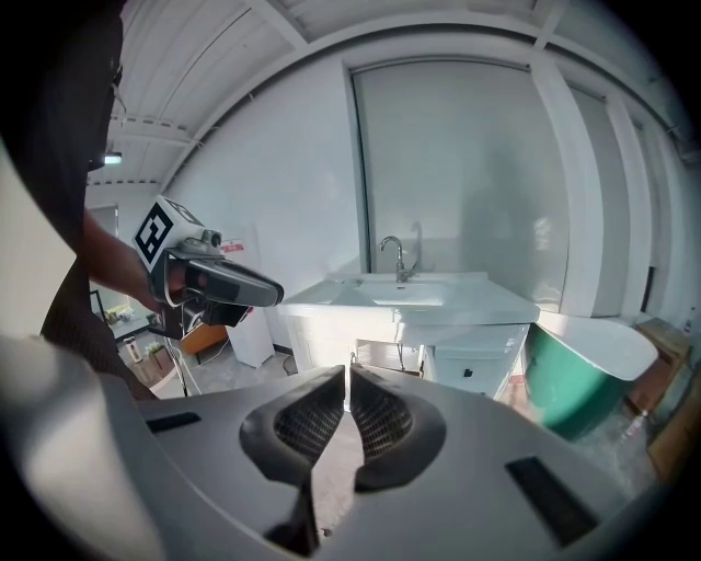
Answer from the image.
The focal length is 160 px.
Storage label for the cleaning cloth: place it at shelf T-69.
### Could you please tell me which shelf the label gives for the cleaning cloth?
The label says the cleaning cloth goes at shelf T-69.

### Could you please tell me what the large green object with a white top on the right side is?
A bathtub, green outside and white inside.

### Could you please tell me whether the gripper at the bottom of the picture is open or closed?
The gripper looks almost closed, with only a narrow gap between its fingertips.

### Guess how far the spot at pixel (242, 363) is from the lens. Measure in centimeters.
133.9

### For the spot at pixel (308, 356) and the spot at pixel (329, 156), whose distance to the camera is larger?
spot at pixel (329, 156)

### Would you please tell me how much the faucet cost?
I can't tell its price from a photo.

